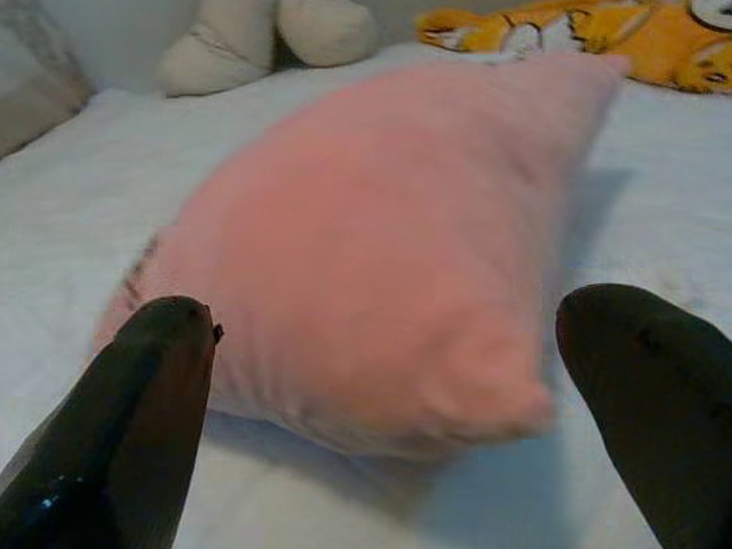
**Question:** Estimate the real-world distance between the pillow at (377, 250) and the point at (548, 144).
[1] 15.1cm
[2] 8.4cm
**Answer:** 1

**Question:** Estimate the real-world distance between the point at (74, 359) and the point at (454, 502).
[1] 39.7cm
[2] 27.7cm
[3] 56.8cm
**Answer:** 2

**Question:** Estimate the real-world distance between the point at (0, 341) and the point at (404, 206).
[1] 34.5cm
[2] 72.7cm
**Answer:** 1

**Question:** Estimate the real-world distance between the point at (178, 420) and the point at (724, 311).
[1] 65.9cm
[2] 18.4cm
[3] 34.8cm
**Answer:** 3

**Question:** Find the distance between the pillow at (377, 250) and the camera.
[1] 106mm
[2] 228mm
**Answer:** 2

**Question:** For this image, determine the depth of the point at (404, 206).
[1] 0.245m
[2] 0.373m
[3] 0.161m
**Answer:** 1

